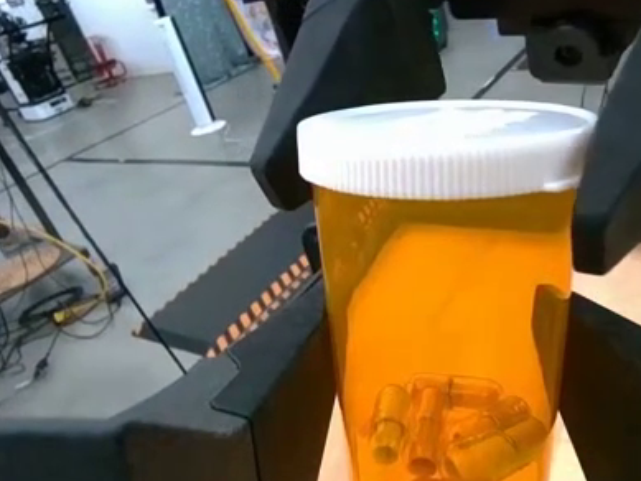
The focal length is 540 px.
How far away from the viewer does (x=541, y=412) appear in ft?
0.266

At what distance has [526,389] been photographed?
0.256 feet

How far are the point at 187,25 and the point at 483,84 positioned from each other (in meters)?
2.944

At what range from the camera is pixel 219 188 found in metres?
3.344

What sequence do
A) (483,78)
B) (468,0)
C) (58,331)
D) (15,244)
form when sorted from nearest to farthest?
(468,0), (58,331), (15,244), (483,78)

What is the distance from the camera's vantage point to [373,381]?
0.082m

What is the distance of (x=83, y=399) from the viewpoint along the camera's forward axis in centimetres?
194.1

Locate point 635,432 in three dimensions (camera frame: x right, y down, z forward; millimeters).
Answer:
(42, 26, 67)

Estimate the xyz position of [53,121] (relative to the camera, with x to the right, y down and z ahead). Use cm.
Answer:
(-255.5, -116.1, 547.0)

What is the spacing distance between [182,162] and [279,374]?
411.4 cm

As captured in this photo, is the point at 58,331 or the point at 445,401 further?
the point at 58,331

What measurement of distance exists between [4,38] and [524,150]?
627.2cm

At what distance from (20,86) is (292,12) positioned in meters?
6.082

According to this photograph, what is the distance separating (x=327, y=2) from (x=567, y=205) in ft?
0.200

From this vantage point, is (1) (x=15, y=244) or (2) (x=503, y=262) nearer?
(2) (x=503, y=262)

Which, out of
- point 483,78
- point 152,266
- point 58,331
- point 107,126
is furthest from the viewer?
point 107,126

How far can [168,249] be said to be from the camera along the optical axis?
2.798 metres

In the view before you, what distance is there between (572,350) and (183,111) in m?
5.465

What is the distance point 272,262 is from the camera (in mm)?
2372

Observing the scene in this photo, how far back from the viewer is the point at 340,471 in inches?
14.42

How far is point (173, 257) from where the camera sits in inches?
106.63

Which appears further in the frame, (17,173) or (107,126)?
(107,126)

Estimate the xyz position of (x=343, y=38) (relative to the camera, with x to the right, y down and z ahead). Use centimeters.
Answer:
(0.4, -3.6, 9.3)
